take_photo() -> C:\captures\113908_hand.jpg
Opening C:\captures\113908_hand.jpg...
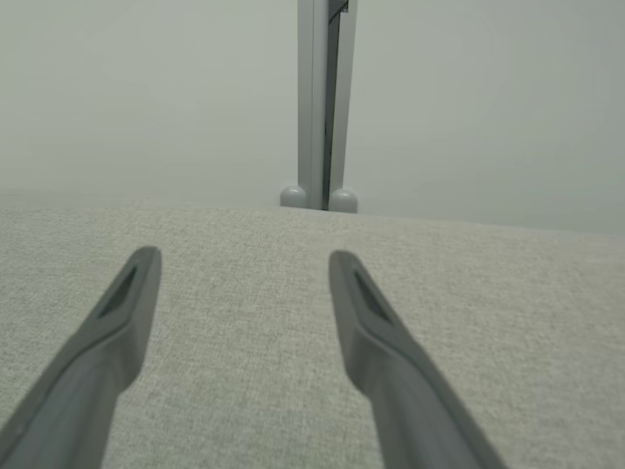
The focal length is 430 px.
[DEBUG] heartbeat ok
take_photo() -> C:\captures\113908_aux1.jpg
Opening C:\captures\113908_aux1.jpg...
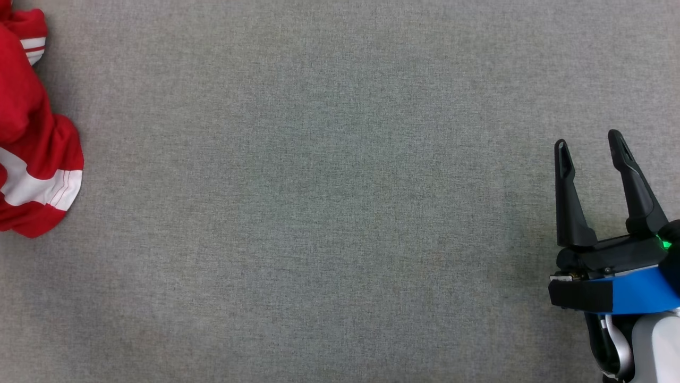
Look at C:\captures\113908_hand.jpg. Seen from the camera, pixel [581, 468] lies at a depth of 15 centimetres.
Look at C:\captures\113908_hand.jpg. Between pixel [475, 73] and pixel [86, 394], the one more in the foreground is pixel [86, 394].
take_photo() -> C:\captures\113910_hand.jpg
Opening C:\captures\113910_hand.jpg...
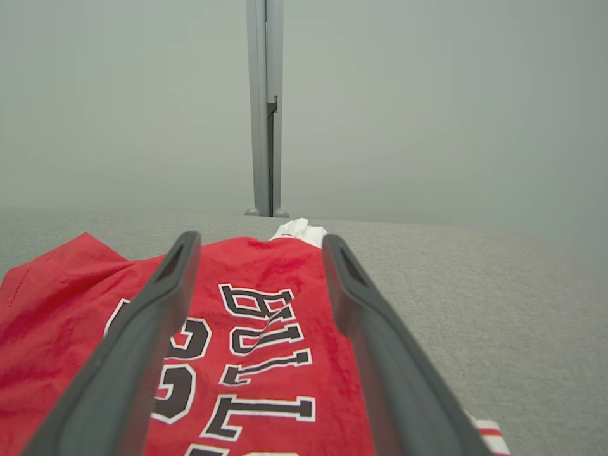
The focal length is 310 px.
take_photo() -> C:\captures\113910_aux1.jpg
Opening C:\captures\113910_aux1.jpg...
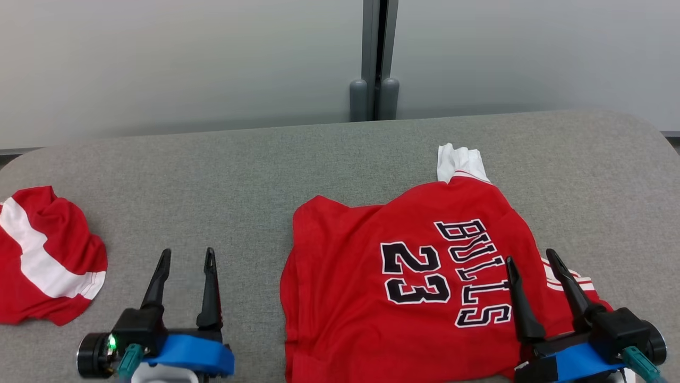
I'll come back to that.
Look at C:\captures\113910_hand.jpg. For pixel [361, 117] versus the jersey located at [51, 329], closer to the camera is the jersey located at [51, 329].
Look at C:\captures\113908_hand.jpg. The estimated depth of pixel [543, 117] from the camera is 53 centimetres.
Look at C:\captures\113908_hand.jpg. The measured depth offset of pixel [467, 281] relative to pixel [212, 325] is 5 centimetres.
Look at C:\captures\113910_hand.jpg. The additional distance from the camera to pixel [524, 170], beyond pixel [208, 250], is 40 centimetres.
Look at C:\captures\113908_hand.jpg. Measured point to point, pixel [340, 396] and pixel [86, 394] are 13 centimetres apart.
